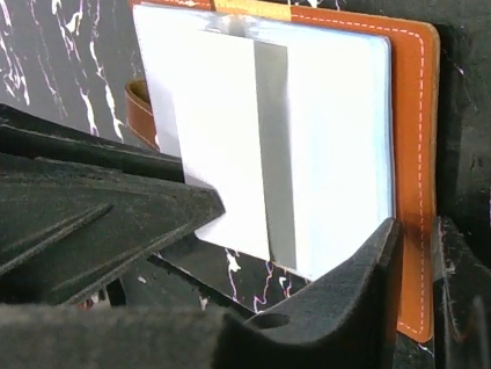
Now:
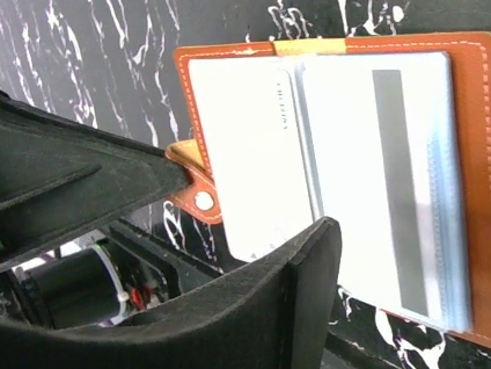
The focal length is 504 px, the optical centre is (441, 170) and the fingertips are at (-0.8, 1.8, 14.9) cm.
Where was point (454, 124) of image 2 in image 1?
[391, 113]
